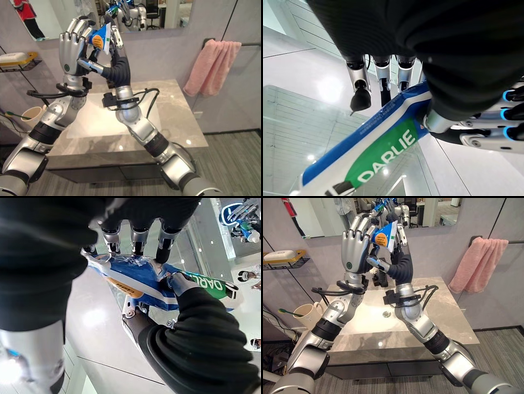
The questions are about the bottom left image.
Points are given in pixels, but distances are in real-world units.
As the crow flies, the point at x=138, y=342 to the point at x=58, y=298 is 11 centimetres.
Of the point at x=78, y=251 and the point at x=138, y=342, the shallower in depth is the point at x=78, y=251.
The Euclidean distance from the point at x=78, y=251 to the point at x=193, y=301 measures 10 centimetres.
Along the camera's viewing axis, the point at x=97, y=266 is 14 centimetres out.
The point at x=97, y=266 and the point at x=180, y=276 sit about 8 centimetres from each other.
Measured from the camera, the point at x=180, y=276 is 16 centimetres away.
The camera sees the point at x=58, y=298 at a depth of 6 centimetres.
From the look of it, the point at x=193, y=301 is 13 centimetres from the camera.
